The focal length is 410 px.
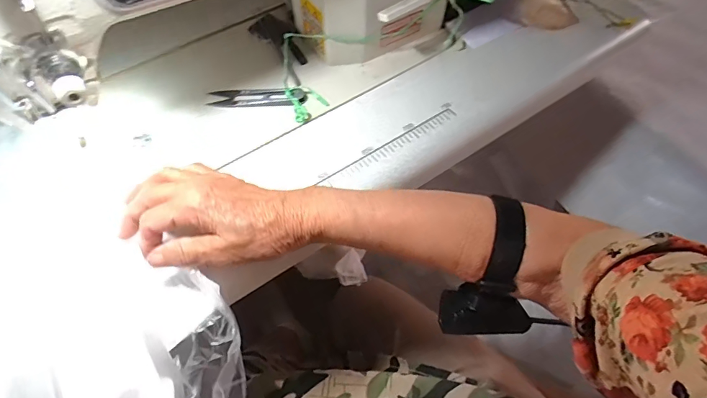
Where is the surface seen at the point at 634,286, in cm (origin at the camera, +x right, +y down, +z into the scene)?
(16.0, 5.0, 23.9)

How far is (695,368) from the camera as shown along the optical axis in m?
0.203

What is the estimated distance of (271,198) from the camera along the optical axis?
313mm

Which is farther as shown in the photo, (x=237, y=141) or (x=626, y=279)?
(x=237, y=141)

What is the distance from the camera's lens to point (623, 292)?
0.243 meters

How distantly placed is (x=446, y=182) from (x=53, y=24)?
1.992 feet

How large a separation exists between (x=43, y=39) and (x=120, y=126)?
0.142 meters

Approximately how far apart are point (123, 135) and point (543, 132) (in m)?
0.594

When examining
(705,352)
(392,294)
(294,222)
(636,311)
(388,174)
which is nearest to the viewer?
(705,352)

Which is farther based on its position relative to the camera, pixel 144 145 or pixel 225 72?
pixel 225 72

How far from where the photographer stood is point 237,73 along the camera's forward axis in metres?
0.441

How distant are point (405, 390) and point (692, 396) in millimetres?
278

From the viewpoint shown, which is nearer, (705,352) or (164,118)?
(705,352)

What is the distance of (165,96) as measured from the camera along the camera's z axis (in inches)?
16.60

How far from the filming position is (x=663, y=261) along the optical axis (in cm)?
24.1

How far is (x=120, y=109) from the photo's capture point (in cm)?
40.7

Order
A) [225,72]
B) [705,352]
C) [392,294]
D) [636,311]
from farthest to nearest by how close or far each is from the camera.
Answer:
[392,294] → [225,72] → [636,311] → [705,352]

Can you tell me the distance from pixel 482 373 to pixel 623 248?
0.792 ft

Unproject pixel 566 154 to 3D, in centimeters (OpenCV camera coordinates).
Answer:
(32.8, -6.9, 64.5)

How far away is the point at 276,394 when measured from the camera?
0.462 metres

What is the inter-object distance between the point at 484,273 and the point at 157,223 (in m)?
0.241

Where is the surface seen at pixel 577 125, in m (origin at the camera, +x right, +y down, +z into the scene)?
(0.335, -0.110, 0.627)

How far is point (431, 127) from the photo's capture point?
1.330 ft
